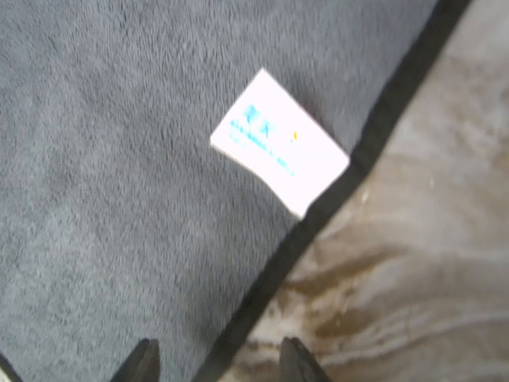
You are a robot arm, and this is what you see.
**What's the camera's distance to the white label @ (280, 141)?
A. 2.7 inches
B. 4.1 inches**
B

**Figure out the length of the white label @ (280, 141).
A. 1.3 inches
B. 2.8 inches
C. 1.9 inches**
C

